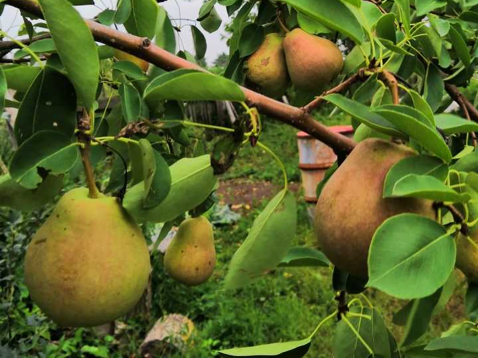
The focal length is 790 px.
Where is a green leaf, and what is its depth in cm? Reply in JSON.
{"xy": [74, 46], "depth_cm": 45.3}
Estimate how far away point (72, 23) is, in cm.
45.0
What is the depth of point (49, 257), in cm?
48.5
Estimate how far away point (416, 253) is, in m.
0.445
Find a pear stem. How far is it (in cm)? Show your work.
Pixel: (85, 154)
Edge pixels: (81, 114), (93, 198)
Size in pixels = sqrt((93 - 81)**2 + (198 - 114)**2) = 85 px
Physical size ~ 5.3 cm
Distance = focal length * physical size / size in pixels = 790 * 5.3 / 85 = 49.3 cm
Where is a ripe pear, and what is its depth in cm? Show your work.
Pixel: (86, 262)
Edge pixels: (76, 325), (98, 197)
Size in pixels = sqrt((98 - 76)**2 + (325 - 197)**2) = 130 px
Physical size ~ 8.1 cm
Distance = focal length * physical size / size in pixels = 790 * 8.1 / 130 = 49.2 cm
